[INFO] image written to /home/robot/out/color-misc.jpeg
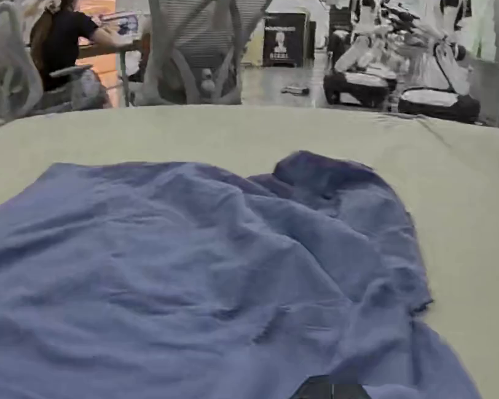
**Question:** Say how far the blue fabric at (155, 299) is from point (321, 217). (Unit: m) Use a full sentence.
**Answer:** The 3D distance between the blue fabric at (155, 299) and point (321, 217) comes to 0.180 meters.

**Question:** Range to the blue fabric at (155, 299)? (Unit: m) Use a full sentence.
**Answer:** The z-distance from the camera to the blue fabric at (155, 299) is 0.292 meters.

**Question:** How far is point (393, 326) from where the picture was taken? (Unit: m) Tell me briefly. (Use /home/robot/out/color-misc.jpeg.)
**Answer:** Measured from the camera, point (393, 326) is 0.214 meters away.

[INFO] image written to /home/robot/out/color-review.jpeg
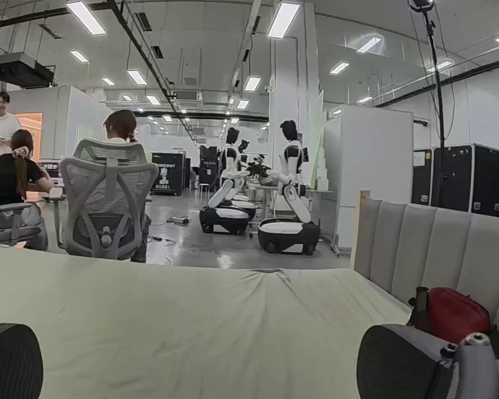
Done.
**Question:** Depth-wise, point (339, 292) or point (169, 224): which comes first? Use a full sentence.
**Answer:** Of point (339, 292) and point (169, 224), the lower depth value goes to point (339, 292).

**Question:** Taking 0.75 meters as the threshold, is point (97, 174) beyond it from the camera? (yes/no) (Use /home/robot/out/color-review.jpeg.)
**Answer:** yes

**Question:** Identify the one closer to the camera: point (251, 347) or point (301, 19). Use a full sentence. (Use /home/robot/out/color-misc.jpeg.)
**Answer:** Comparing point (251, 347) and point (301, 19), the smaller distance from the camera belongs to point (251, 347).

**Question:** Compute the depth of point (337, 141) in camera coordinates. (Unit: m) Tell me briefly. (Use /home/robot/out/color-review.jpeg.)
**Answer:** The range from the camera to point (337, 141) is 3.401 meters.

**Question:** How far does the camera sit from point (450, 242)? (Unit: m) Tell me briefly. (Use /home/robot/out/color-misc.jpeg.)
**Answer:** The image puts point (450, 242) at a depth of 0.349 meters.

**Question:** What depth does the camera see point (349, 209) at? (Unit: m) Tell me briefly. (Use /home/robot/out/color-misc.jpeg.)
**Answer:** The image puts point (349, 209) at a depth of 0.396 meters.

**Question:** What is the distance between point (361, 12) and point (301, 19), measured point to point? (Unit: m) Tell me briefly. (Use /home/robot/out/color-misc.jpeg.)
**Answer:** As the crow flies, point (361, 12) to point (301, 19) is 4.095 meters.

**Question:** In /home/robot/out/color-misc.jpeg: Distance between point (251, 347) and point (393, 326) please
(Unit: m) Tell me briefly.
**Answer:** The distance of point (251, 347) from point (393, 326) is about 0.101 meters.

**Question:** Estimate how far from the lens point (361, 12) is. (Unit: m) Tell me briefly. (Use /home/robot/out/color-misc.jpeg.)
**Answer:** Point (361, 12) has a depth from the camera of 3.185 meters.

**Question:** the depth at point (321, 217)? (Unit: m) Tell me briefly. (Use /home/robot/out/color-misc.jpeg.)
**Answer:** Along the camera's viewing axis, point (321, 217) is 0.351 meters out.

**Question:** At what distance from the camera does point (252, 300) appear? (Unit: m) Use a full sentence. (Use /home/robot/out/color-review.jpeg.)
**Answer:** The distance from the camera to point (252, 300) comes out to 0.932 meters.

